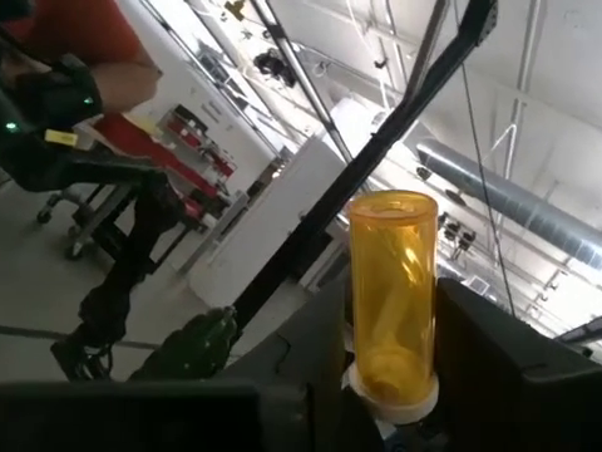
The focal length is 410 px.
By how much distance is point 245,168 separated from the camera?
5.757 meters

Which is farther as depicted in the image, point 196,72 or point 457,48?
point 196,72

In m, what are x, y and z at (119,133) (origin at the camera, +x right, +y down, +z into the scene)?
(-1.472, -0.755, 3.497)

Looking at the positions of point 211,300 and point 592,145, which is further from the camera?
point 211,300

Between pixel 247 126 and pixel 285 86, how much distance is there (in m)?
0.830

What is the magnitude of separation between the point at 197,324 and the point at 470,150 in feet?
12.741

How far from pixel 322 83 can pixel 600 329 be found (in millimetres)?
3674

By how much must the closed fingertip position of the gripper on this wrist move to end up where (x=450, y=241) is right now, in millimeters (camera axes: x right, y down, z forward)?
(1937, 186, 5010)

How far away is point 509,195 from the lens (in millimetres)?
3341

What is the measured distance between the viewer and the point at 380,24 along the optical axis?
11.290 ft

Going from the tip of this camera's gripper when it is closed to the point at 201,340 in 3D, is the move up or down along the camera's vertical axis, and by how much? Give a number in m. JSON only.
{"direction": "down", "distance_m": 0.125}

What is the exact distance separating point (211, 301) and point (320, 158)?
2.149 meters

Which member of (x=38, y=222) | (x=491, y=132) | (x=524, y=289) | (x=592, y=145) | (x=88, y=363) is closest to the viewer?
(x=88, y=363)

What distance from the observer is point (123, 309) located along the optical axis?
896 mm

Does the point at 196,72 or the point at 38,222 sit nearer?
the point at 38,222

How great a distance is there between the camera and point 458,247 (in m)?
5.037

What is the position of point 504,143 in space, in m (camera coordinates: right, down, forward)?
(1.833, -0.739, 3.470)

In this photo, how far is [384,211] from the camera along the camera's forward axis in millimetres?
100

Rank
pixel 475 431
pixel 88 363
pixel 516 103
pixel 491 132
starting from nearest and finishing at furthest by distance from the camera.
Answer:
1. pixel 475 431
2. pixel 88 363
3. pixel 516 103
4. pixel 491 132

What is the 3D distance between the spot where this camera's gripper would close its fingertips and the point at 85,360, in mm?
937

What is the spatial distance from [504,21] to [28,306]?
362.1cm

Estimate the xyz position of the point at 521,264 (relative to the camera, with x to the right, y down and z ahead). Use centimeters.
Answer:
(264.6, 46.1, 460.9)

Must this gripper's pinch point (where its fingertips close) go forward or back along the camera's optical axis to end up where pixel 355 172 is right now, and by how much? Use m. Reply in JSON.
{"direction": "forward", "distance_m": 0.604}

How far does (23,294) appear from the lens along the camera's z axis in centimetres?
290.1

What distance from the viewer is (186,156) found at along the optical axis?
5523 mm

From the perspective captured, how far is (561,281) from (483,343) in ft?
16.943

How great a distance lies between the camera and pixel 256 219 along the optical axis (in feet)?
16.021
